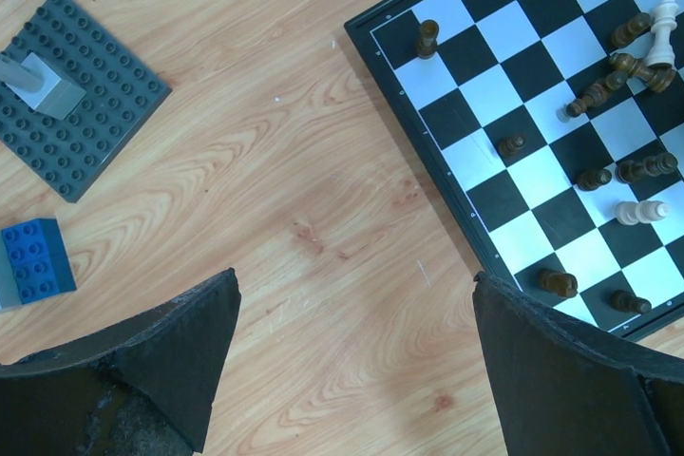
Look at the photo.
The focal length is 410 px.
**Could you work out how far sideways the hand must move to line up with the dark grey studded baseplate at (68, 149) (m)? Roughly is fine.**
It's 0.24 m to the left.

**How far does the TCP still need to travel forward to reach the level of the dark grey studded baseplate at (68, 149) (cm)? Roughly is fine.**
18 cm or so.

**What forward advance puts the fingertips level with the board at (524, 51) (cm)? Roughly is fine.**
Roughly 22 cm ahead of the tips.

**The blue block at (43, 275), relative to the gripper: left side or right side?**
Left!

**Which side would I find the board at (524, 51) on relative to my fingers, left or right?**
The board at (524, 51)? right.

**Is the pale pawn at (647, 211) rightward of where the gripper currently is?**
yes

